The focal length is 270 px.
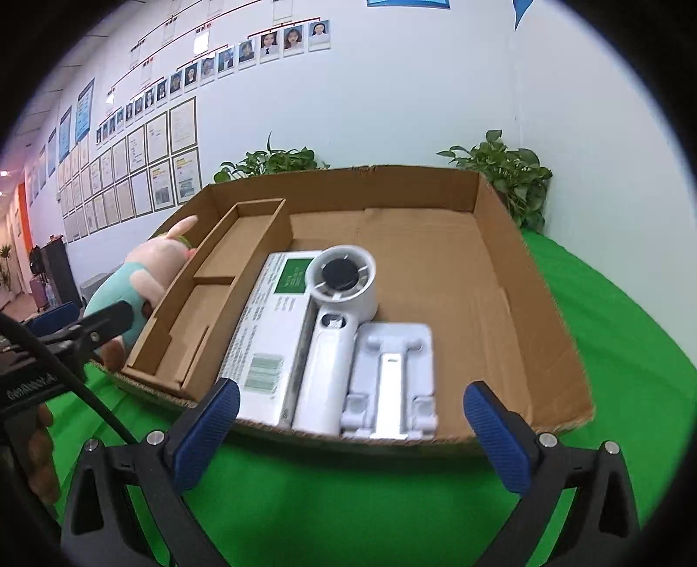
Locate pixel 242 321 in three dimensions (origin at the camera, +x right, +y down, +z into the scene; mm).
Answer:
(-94, 13, 225)

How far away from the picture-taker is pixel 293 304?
0.765 ft

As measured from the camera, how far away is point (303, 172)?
36.8 centimetres

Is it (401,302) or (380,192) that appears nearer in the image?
(401,302)

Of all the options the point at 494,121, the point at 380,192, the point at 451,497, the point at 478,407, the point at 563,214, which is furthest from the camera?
the point at 494,121

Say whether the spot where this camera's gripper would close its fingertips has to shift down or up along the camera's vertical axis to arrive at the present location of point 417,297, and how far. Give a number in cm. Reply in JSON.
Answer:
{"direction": "up", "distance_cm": 4.6}

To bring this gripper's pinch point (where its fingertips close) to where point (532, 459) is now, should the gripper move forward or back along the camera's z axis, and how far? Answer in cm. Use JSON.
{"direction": "back", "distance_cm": 7.3}

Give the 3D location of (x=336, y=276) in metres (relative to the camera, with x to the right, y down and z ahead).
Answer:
(-0.010, -0.026, 0.223)

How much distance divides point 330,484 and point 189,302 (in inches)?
8.60

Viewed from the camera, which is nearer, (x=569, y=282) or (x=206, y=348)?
(x=206, y=348)

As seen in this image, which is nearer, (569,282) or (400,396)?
(400,396)

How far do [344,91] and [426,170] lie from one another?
37.99 inches

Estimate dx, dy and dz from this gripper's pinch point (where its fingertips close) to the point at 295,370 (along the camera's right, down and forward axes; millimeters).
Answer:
(-41, 11, 66)

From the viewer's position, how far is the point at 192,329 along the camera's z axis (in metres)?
0.22

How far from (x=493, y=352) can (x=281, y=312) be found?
0.633 ft

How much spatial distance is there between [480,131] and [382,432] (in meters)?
1.22

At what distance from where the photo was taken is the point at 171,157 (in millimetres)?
1191

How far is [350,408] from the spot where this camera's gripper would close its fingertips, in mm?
67

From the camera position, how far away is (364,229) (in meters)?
0.36

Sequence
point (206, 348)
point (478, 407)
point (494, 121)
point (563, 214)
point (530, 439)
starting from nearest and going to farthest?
point (530, 439), point (478, 407), point (206, 348), point (563, 214), point (494, 121)

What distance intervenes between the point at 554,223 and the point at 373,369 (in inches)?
34.82

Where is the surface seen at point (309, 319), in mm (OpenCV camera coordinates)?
(-34, 10, 226)

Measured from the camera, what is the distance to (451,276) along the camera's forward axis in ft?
0.94

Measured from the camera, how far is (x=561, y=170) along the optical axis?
583 millimetres

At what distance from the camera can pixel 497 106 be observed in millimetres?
793

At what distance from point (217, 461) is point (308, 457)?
73mm

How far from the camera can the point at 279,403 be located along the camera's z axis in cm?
17.5
